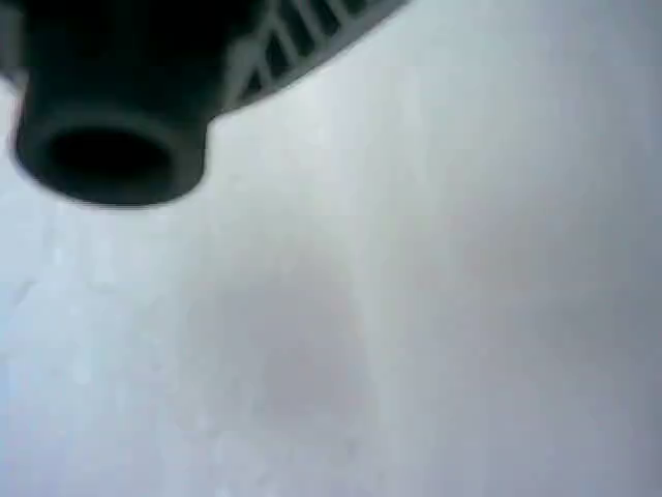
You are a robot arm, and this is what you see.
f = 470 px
Question: I want to know how far point <553, 399> is from the camera. (in inches)
Answer: about 8.2 inches

Question: Tell me the distance from the viewpoint to point <547, 393>. (in inches)
Answer: about 8.2 inches

Question: So how far away from us is point <451, 95> in this picture, in inches?
Answer: about 7.8 inches

